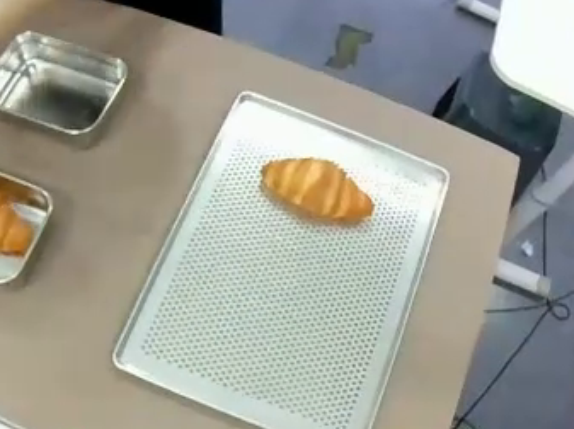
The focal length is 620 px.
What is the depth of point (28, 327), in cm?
70.1
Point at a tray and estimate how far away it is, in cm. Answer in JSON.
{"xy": [271, 314], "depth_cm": 73.3}
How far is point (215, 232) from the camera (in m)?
0.758
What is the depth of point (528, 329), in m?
1.688
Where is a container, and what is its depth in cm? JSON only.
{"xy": [55, 84], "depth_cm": 80.7}
